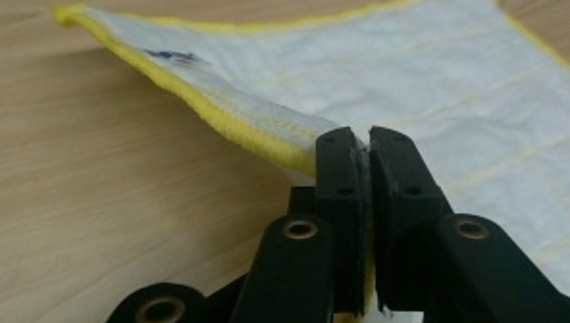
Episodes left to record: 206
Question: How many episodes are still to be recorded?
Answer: 206 episodes

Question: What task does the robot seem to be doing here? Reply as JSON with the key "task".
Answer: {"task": "gripping and lifting a cloth by its edge"}

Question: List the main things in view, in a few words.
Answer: black gripper, white cloth with yellow edging, wooden surface

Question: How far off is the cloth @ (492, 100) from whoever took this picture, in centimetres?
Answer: 22.6

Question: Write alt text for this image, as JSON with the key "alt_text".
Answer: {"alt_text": "A black gripper pinches the edge of a white cloth with yellow trim above a wood-grain surface."}

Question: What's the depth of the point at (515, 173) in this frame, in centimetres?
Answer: 19.7

